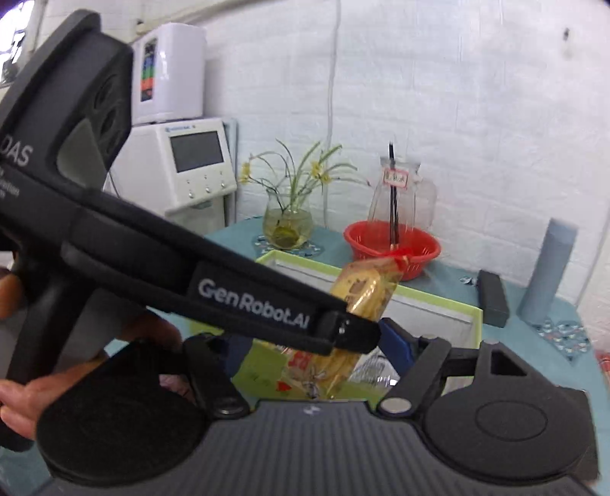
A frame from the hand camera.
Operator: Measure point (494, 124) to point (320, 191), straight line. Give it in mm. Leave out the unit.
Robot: 430
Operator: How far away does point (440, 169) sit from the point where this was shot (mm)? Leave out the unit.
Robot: 517
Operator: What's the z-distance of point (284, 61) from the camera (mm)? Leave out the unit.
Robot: 590
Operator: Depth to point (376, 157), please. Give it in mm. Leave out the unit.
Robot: 576
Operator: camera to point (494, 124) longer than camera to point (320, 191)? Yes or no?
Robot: no
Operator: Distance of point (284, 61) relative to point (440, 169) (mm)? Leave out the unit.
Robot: 460
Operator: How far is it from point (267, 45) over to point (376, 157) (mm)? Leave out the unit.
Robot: 427
